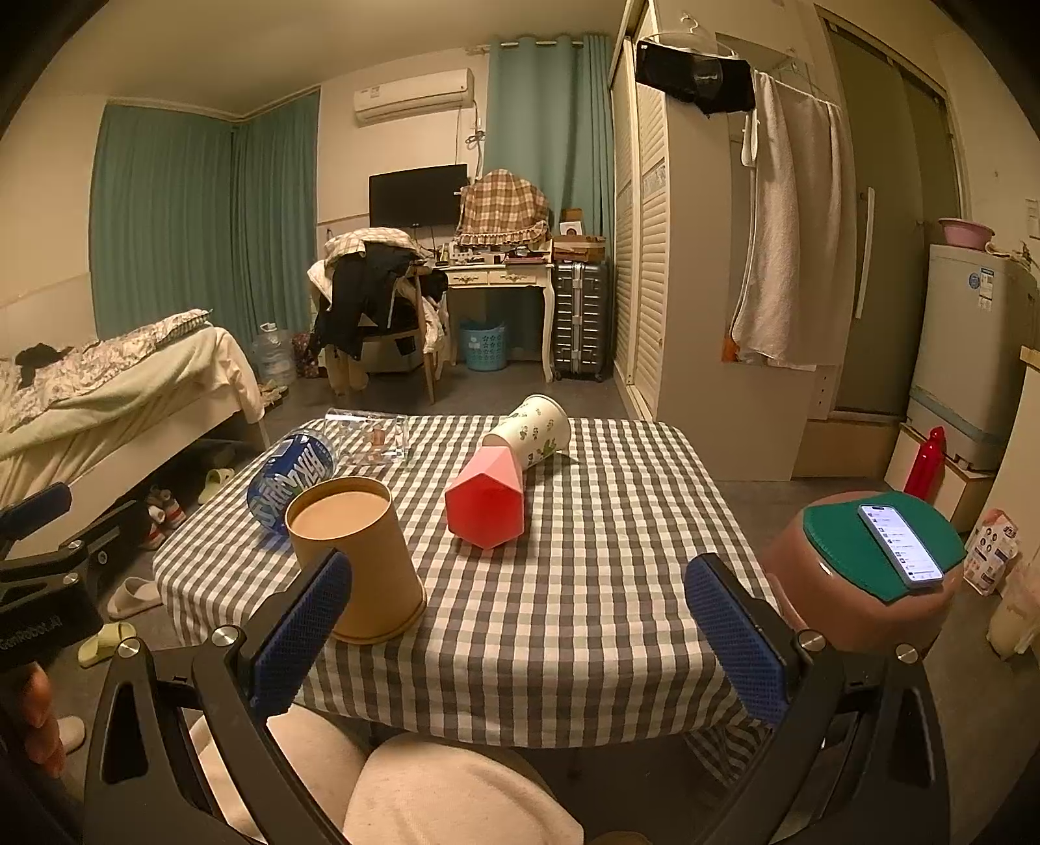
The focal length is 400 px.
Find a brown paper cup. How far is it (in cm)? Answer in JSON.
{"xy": [348, 515], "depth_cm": 23.6}
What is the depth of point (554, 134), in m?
2.104
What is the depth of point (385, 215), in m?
2.424
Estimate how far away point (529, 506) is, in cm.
37.8
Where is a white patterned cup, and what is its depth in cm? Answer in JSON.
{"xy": [536, 429], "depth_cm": 41.9}
